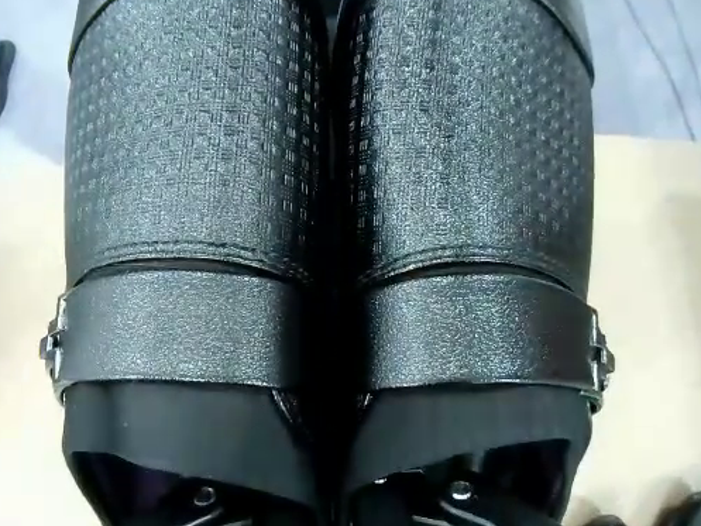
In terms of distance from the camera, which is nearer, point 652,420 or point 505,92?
point 505,92

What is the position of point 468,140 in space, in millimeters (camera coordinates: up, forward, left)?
(27, 107, -26)

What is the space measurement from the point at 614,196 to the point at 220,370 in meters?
0.313

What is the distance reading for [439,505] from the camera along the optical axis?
97 mm

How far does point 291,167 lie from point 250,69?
0.024 metres

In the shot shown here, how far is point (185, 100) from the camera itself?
4.00 inches

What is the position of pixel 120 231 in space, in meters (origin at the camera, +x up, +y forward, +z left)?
(0.007, 0.099, 0.048)

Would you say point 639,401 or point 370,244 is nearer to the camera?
point 370,244

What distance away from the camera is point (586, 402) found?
0.108 m

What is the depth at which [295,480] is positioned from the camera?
94 millimetres

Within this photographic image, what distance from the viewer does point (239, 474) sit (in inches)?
3.47

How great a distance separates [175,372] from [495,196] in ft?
0.243

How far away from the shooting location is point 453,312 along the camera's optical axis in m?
0.101

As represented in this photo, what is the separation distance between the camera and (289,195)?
0.354ft

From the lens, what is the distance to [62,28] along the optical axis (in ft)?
4.167

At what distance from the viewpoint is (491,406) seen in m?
0.097

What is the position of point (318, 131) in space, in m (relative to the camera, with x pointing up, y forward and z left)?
(0.031, 0.117, 0.007)

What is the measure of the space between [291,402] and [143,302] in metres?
0.035

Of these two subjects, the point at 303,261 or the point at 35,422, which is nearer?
the point at 303,261

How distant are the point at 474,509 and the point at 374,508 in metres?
0.020

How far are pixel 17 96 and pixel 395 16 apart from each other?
158.1cm
